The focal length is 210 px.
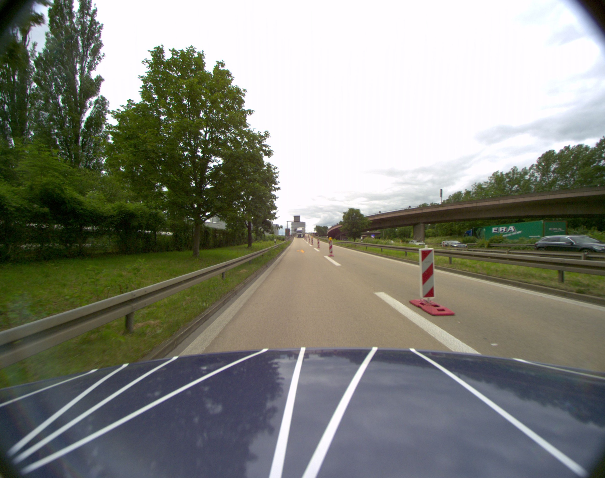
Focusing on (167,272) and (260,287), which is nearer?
(260,287)

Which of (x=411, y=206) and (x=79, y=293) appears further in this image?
(x=411, y=206)

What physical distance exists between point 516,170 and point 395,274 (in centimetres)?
8298

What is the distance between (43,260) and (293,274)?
1036 cm

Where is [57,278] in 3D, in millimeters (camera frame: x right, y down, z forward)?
(-7559, 1142, 6526)

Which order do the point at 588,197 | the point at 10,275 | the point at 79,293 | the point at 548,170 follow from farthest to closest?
the point at 548,170
the point at 588,197
the point at 10,275
the point at 79,293

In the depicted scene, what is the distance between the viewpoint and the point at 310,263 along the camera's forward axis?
556 inches

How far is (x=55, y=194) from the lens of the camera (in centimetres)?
869

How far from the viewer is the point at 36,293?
17.0 ft

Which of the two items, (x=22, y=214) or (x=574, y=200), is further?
(x=574, y=200)

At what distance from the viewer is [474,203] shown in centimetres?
3921

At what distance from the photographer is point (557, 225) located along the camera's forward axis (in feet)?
85.5

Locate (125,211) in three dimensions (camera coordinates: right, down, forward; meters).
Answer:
(-10.17, -1.69, 12.10)

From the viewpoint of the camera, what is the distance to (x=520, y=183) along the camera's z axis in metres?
60.0

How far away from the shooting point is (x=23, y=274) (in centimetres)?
653

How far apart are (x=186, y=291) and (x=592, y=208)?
191 ft

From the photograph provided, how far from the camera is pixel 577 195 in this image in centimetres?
3244

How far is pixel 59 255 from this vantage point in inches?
365

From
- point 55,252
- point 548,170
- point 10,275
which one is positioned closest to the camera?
point 10,275

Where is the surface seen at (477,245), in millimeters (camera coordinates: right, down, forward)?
(24045, 635, 29365)

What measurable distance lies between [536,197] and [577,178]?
18645mm

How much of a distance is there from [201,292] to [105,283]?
2.96 m

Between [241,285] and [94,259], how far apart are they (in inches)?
361
